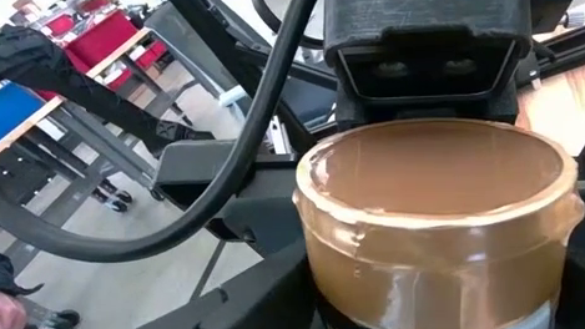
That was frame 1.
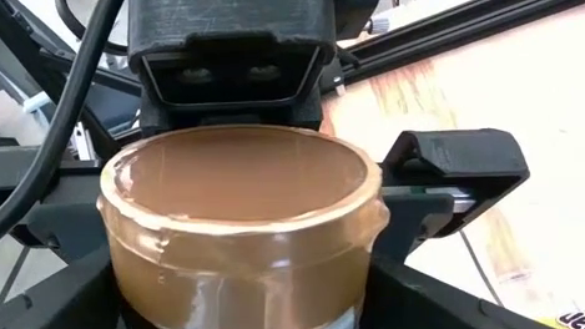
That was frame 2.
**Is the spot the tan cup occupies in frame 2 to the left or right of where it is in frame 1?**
left

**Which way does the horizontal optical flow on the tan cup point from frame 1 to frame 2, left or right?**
left

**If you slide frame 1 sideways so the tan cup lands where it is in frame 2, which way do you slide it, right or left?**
left

